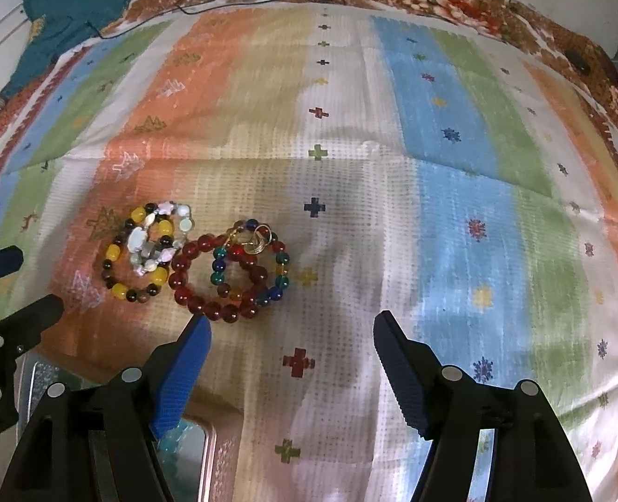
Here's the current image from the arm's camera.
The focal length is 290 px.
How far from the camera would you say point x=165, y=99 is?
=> Approximately 279 mm.
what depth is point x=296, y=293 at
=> Approximately 194 mm.
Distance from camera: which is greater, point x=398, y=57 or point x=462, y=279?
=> Point x=398, y=57.
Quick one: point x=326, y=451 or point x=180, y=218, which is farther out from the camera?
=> Point x=180, y=218.
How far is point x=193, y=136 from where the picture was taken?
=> Approximately 252 mm.
